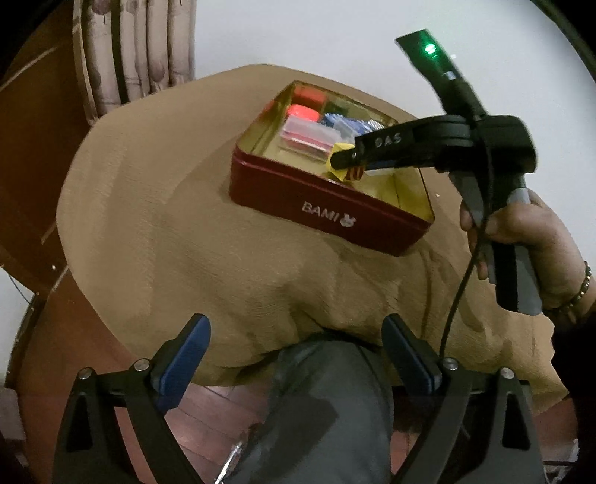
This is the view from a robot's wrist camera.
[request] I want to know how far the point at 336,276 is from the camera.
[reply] 0.18 metres
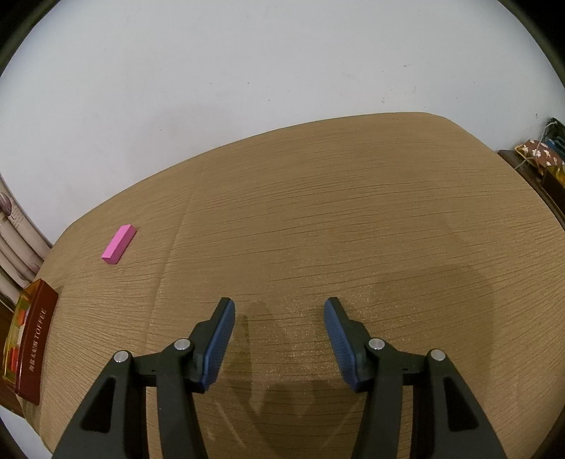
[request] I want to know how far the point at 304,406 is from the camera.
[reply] 0.10 metres
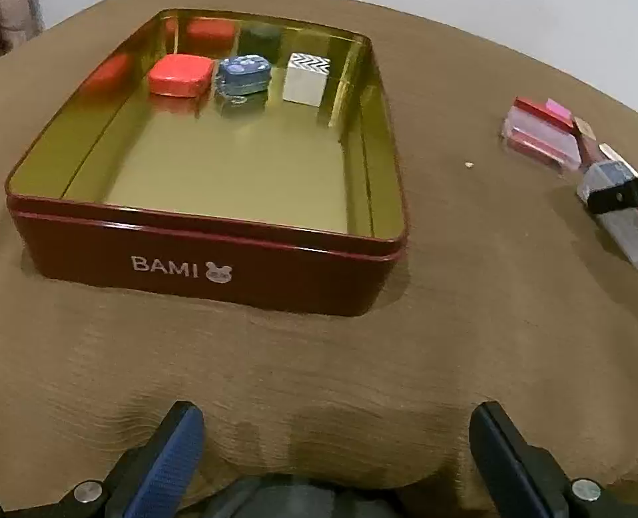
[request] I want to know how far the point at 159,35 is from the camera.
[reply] 0.30 metres
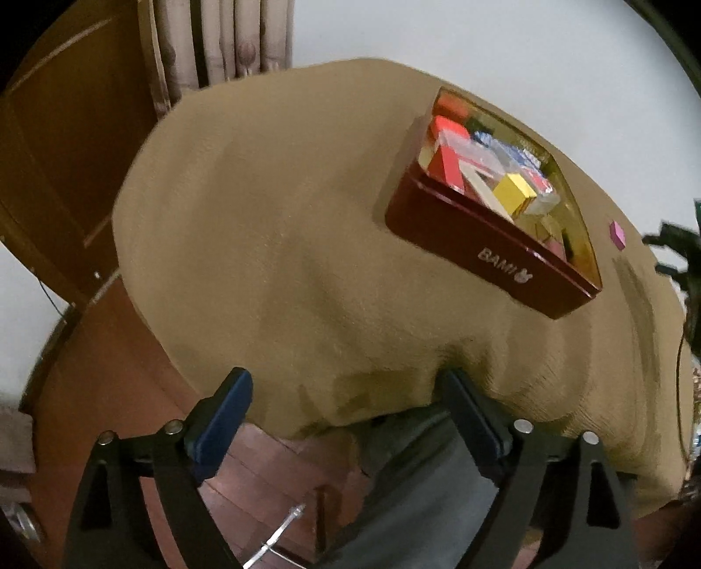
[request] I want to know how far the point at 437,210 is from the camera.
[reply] 0.15 metres
